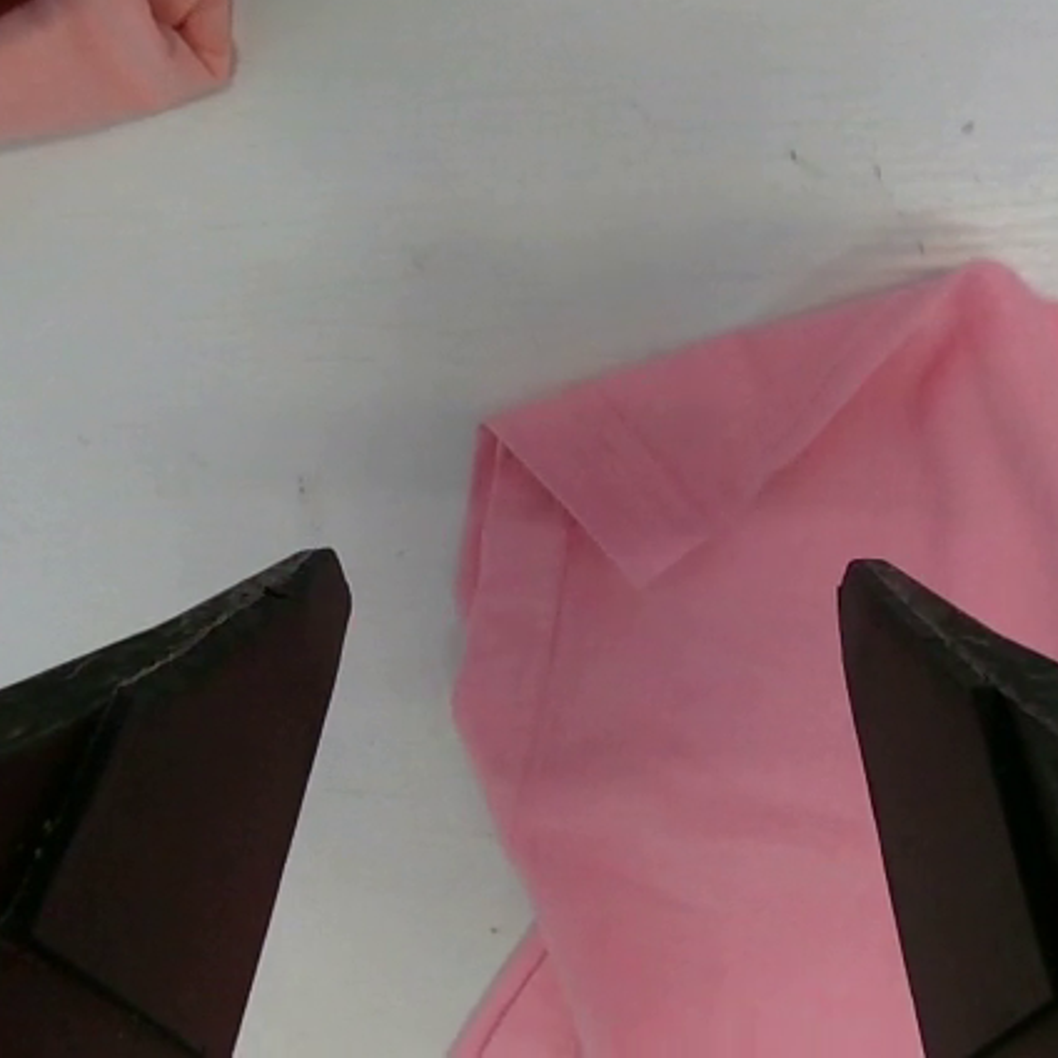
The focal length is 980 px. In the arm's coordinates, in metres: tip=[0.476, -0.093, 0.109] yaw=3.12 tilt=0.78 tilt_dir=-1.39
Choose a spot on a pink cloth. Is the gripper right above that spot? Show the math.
Pink cloth: at (128, 41)
Where the gripper would land: (672, 497)
Error right in the picture: about -0.125 m
Error up in the picture: about 0.105 m
Picture right, in the arm's axes = (cos(yaw), sin(yaw)) = (cos(3.12), sin(3.12)) = (-1.000, 0.022)
Picture up, in the arm's axes = (-sin(yaw), cos(yaw)) = (-0.022, -1.000)
Move = error right * picture right + error up * picture up = -0.125 * (-1.000, 0.022) + 0.105 * (-0.022, -1.000) = (0.123, -0.108) m
New position = tip + move = (0.476, -0.093) + (0.123, -0.108) = (0.599, -0.201) m
Length of the move = sqrt(0.123^2 + (-0.108)^2) = 0.164 m
Lined up (within 0.02 m)? 0.164 >= 0.02, so no
